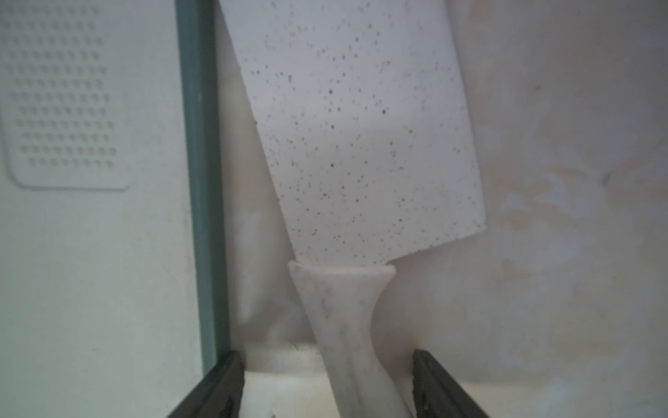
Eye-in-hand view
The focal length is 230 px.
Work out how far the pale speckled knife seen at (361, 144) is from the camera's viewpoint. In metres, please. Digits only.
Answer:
0.080
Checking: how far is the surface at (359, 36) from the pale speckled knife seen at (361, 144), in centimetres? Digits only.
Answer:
3.1
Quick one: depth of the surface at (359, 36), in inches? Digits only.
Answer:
2.9
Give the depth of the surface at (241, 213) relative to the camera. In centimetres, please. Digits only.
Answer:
8.7
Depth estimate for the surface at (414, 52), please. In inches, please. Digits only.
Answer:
2.9
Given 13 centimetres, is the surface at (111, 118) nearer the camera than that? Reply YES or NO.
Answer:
YES
